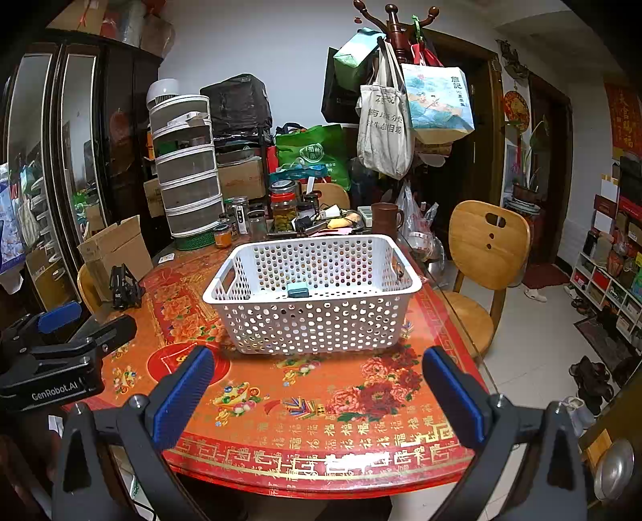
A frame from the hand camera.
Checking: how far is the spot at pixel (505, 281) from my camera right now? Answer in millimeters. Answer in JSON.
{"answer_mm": 798}
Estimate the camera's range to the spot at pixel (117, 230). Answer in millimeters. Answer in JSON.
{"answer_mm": 559}
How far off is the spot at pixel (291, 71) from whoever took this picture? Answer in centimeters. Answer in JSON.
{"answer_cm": 122}
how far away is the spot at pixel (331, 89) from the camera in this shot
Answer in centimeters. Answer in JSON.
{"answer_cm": 88}
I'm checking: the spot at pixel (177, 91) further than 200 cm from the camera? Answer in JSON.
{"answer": false}
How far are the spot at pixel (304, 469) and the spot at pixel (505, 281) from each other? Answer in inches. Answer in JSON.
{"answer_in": 39}
